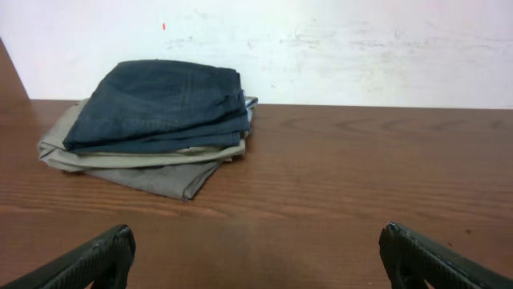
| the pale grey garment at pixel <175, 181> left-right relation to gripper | left |
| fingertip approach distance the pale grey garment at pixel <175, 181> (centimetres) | 21 |
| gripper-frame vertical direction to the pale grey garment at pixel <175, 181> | down |
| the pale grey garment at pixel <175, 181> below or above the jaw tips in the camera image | above |
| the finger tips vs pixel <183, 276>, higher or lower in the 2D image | higher |
